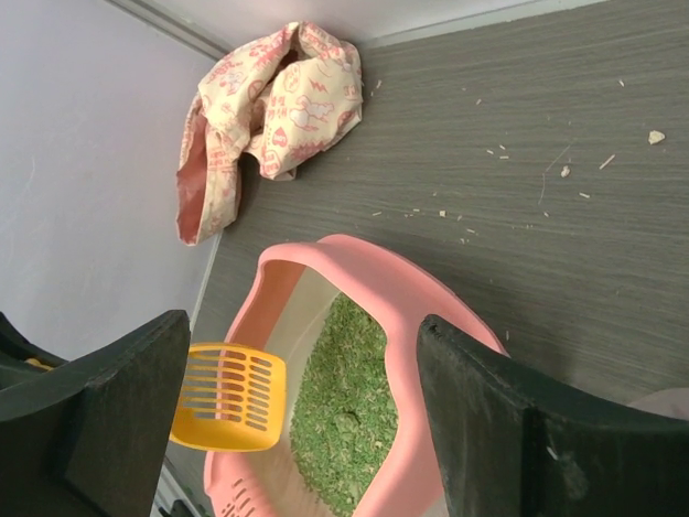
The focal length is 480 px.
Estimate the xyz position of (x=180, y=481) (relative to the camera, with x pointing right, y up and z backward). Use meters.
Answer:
(-0.266, -0.361, -0.746)

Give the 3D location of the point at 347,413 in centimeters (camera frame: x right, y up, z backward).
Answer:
(0.3, -16.5, -50.6)

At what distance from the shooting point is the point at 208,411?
0.422 m

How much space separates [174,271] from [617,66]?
74.3 centimetres

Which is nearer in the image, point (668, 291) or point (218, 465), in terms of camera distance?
point (668, 291)

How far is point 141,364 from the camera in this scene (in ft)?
0.344

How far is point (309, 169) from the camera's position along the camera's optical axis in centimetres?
69.1

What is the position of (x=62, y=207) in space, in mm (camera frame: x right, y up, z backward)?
(-456, 82, -735)

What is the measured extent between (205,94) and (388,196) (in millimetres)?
313

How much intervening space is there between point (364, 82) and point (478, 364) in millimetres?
603

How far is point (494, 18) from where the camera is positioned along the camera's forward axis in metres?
0.518

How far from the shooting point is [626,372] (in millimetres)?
361

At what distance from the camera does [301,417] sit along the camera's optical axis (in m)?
0.566

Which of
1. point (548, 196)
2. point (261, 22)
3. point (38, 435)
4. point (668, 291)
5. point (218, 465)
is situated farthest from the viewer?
point (261, 22)

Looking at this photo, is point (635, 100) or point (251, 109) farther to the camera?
point (251, 109)

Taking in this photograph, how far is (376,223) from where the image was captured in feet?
1.872

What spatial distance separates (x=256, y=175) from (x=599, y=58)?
1.704ft

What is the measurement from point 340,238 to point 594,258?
217 mm

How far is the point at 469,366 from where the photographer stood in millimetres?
104

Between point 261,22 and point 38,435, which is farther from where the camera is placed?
point 261,22

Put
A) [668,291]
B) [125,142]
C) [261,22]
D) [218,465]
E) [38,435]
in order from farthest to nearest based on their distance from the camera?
[125,142]
[261,22]
[218,465]
[668,291]
[38,435]

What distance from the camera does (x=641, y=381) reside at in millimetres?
353

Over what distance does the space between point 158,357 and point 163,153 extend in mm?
791
